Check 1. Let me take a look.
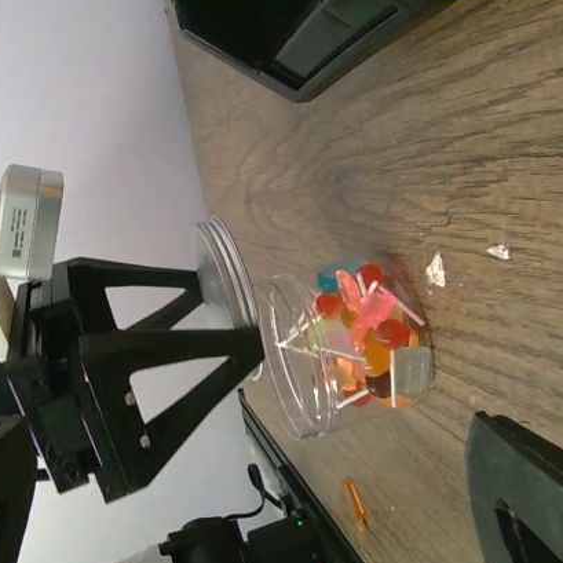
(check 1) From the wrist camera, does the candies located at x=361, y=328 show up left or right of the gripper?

Right for the candies located at x=361, y=328.

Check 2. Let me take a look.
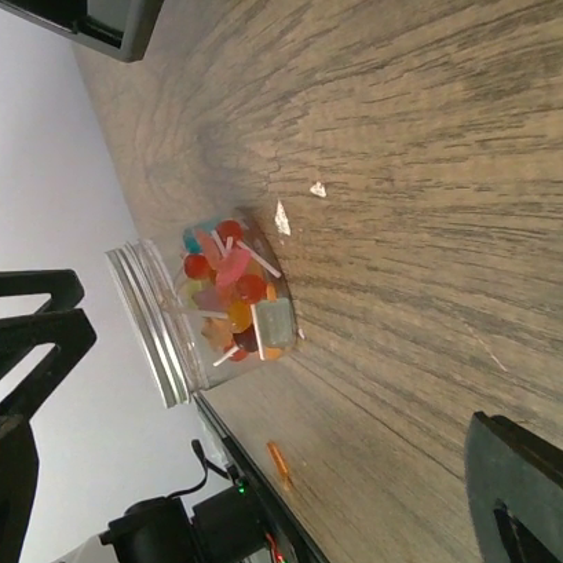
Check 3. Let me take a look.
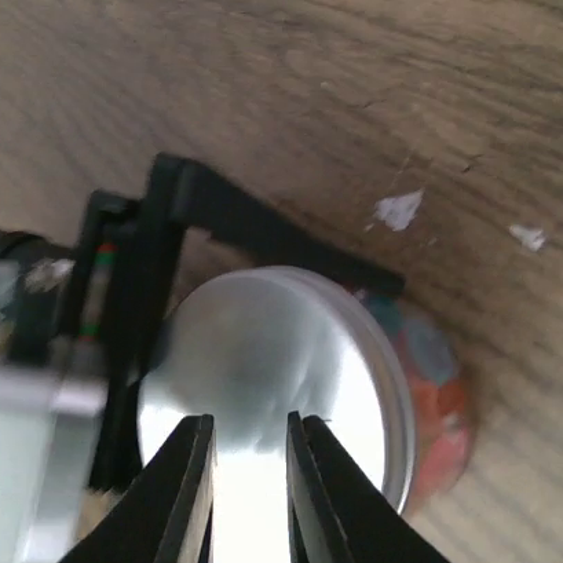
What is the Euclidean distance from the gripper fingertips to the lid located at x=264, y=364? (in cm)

Estimated at 4.5 cm.

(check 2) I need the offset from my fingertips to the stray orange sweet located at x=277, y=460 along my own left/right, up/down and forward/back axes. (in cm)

You'd move 2.2 cm right, 23.5 cm down and 22.3 cm forward.

